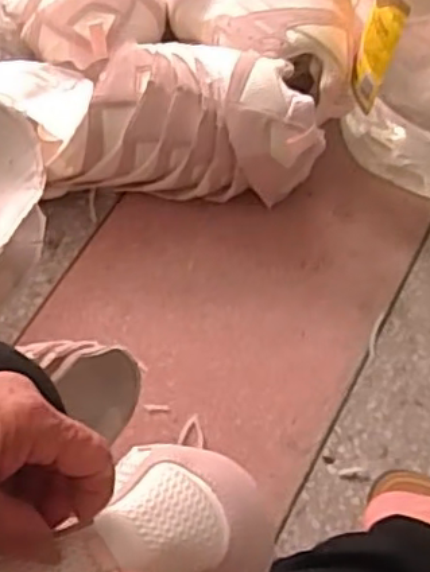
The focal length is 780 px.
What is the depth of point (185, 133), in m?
0.757
